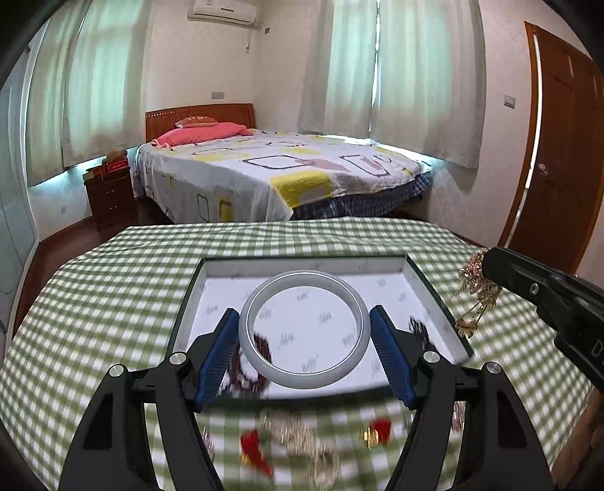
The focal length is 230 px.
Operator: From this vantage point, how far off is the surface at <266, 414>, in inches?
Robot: 6.9 in
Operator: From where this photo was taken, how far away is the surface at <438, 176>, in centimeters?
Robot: 148.4 cm
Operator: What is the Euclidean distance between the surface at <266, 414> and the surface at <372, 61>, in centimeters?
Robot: 213.9 cm
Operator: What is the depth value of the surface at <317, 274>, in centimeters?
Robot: 13.2 cm
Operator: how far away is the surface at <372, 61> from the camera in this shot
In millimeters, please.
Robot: 1339 mm
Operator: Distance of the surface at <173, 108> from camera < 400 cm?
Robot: yep
